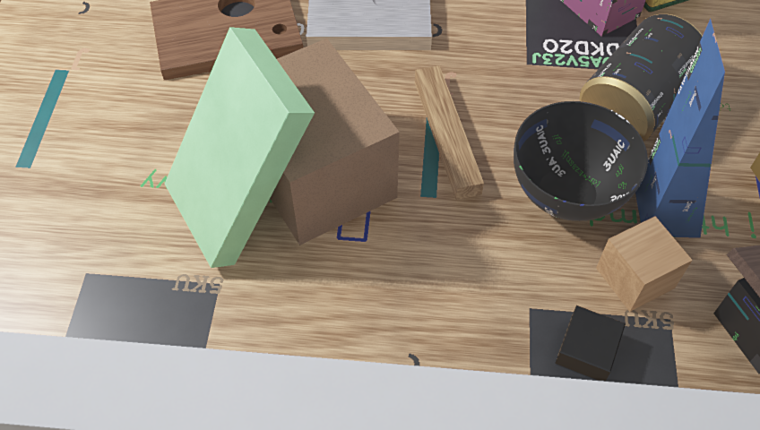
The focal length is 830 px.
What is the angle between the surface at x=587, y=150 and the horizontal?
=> 51°.
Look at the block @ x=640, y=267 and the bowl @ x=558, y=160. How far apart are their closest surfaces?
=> 2.1 centimetres.
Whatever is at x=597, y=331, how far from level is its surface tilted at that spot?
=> 0°.
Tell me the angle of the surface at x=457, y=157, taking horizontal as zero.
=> 0°.
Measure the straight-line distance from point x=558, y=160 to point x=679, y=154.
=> 13.9 centimetres.
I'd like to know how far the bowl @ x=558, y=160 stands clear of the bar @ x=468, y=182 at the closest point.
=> 3.0 centimetres.
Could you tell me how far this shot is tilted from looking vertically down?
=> 33°.
